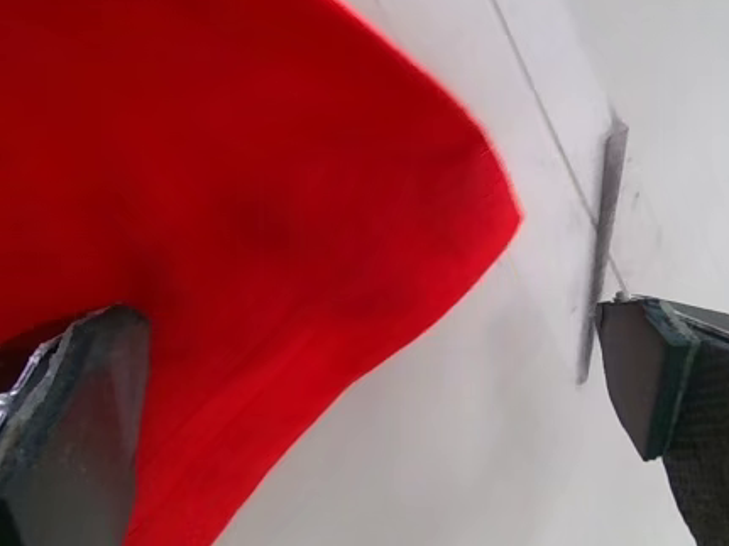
Prompt: What is the distance between the camera and the spot at pixel (44, 230)?
A. 131 mm B. 83 mm
Response: B. 83 mm

Prompt: Distance, the spot at pixel (44, 347) to the spot at pixel (44, 230), in millimetres?
Response: 18 mm.

Prompt: Between the spot at pixel (44, 347) and the spot at pixel (498, 489), how much farther out is the latter?
A. 56 mm B. 13 mm C. 27 mm D. 117 mm
Response: A. 56 mm

Prompt: For this image, determine the depth of the spot at pixel (278, 107).
A. 191 mm B. 97 mm
Response: B. 97 mm

